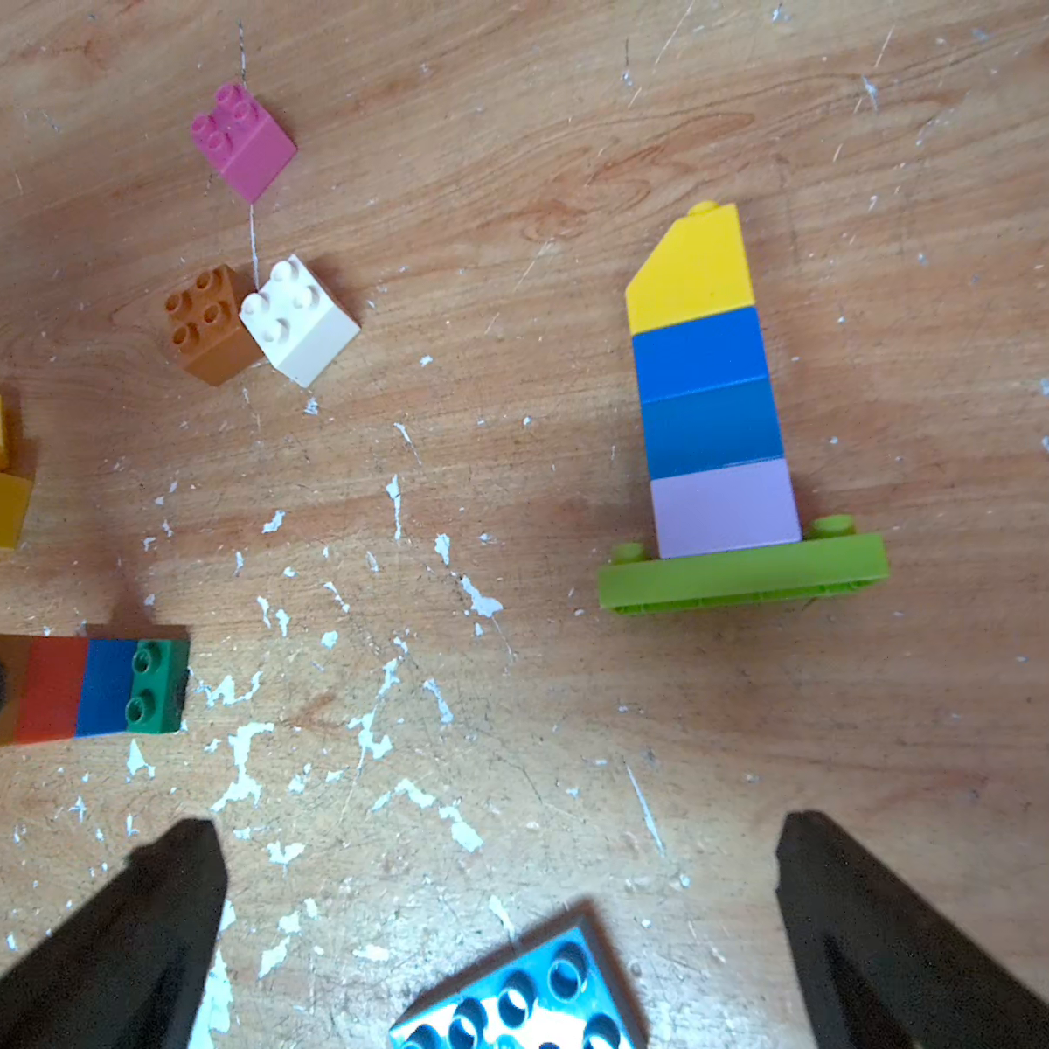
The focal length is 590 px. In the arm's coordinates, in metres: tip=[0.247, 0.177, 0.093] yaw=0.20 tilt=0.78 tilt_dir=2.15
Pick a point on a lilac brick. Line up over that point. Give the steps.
Lilac brick: pixel (729, 508)
Where the gripper would land: (599, 772)
Gap right in the picture ≈ 0.040 m
Gap up in the picture ≈ 0.062 m
Picture right, in the arm's axes = (cos(yaw), sin(yaw)) = (cos(0.20), sin(0.20)) = (0.980, 0.199)
Picture up, in the arm's axes = (-sin(yaw), cos(yaw)) = (-0.199, 0.980)
Move = gap right × picture right + gap up × picture up = 0.040 × (0.980, 0.199) + 0.062 × (-0.199, 0.980) = (0.027, 0.069) m
Target = tip + move = (0.247, 0.177) + (0.027, 0.069) = (0.274, 0.246) m
Length of the move = √(0.027² + 0.069²) = 0.074 m
Lined up before the move (within 0.02 m)? 0.074 ≥ 0.02, so no
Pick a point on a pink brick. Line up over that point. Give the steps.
Pink brick: pixel (239, 136)
Where the gripper would land: (599, 772)
Gap right in the picture ≈ -0.142 m
Gap up in the picture ≈ 0.233 m
Picture right, in the arm's axes = (cos(yaw), sin(yaw)) = (cos(0.20), sin(0.20)) = (0.980, 0.199)
Picture up, in the arm's axes = (-sin(yaw), cos(yaw)) = (-0.199, 0.980)
Move = gap right × picture right + gap up × picture up = -0.142 × (0.980, 0.199) + 0.233 × (-0.199, 0.980) = (-0.186, 0.200) m
Target = tip + move = (0.247, 0.177) + (-0.186, 0.200) = (0.061, 0.377) m
Length of the move = √((-0.186)² + 0.200²) = 0.273 m
Lined up before the move (within 0.02 m)? 0.273 ≥ 0.02, so no
